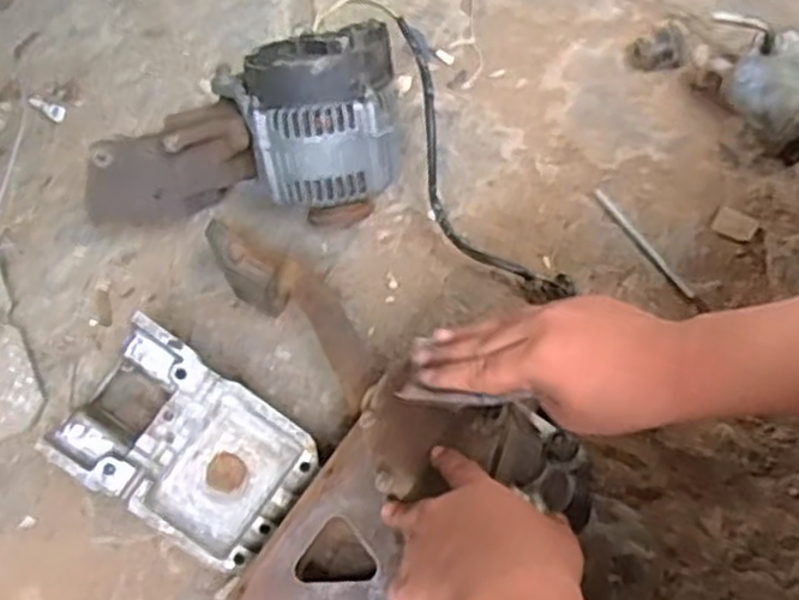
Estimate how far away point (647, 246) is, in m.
0.842
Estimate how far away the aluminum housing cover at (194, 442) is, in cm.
75.2
